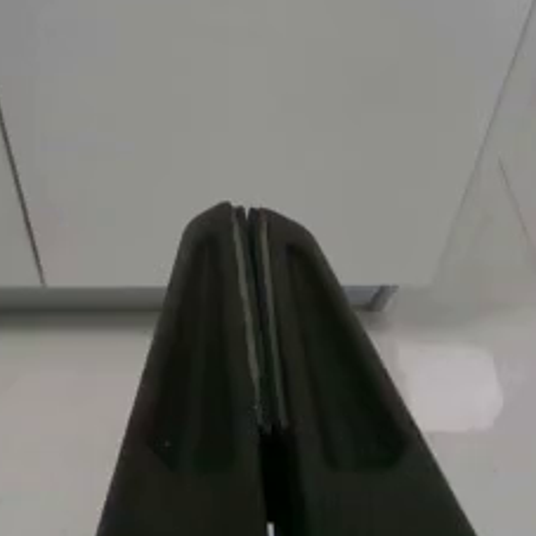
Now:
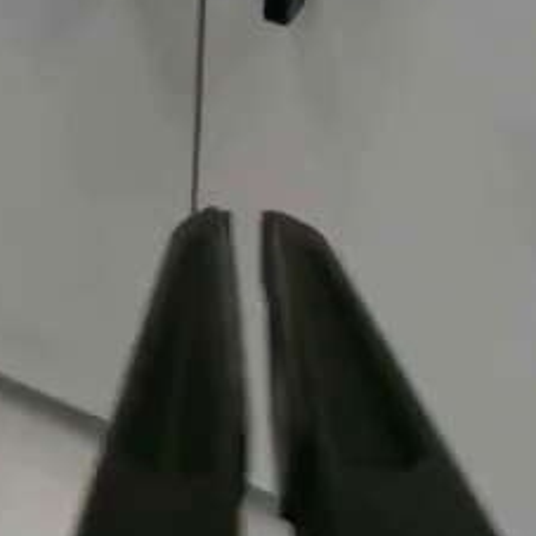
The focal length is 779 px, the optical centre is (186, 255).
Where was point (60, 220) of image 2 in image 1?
out of view
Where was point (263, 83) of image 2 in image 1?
out of view
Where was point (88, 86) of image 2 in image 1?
out of view
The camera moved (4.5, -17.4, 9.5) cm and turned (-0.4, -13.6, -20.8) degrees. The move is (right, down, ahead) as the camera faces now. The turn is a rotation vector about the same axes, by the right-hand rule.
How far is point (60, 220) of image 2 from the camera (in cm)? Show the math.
Match in image 1: out of view, so can't triangulate
Depth by eye ≈ 51.0 cm
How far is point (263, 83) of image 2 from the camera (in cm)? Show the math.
Match in image 1: out of view, so can't triangulate
Depth by eye ≈ 36.1 cm
